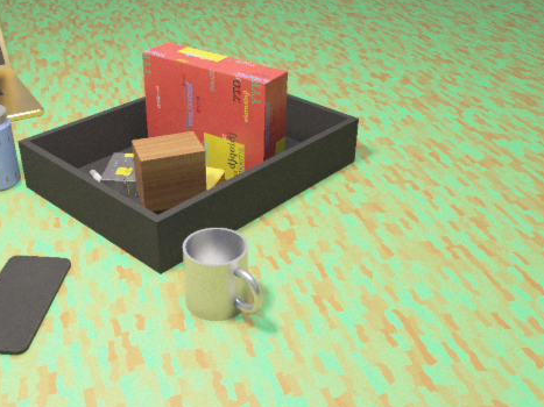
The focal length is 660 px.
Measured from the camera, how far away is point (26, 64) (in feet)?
4.560

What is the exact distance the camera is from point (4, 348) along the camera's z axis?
669 millimetres

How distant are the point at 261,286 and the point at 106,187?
22.8cm

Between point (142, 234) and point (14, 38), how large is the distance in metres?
0.973

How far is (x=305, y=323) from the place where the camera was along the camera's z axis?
0.726m

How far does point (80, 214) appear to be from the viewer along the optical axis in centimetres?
87.2

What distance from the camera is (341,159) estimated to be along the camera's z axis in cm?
101.8

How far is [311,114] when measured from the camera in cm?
105.8

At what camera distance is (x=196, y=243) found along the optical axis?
741 mm

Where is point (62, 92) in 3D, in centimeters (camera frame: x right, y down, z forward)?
(-40.5, -21.5, 126.4)

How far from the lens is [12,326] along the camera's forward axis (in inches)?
27.42

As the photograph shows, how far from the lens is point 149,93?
0.993 metres

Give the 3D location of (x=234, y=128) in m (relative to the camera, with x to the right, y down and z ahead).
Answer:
(-0.053, -0.106, 0.931)

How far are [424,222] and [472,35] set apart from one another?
89.5 cm

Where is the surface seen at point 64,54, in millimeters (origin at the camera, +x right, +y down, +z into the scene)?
(-460, -332, 1451)
